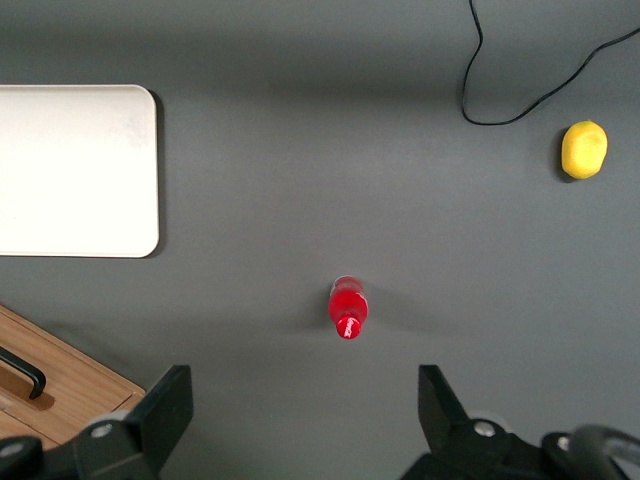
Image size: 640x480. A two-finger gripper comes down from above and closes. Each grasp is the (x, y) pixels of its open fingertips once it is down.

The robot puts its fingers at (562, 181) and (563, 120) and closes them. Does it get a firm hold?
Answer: No

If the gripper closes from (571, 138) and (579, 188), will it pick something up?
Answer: No

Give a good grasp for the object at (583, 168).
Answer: [[577, 121], [578, 182]]

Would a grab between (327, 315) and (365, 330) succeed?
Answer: Yes

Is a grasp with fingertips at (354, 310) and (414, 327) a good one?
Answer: No

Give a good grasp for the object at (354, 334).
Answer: [[320, 329], [374, 304]]

